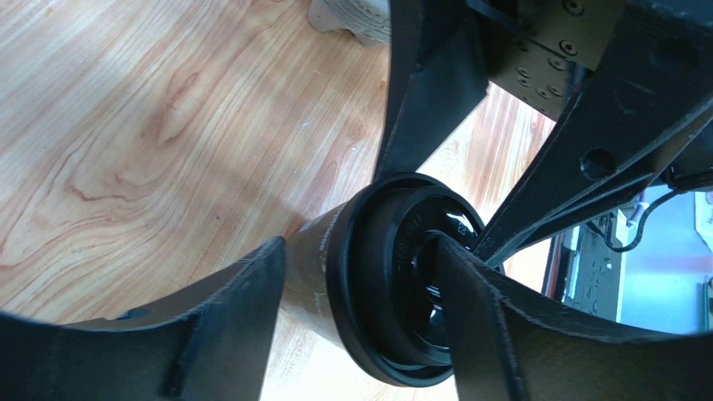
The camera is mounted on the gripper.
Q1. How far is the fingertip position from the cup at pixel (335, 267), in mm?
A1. 20

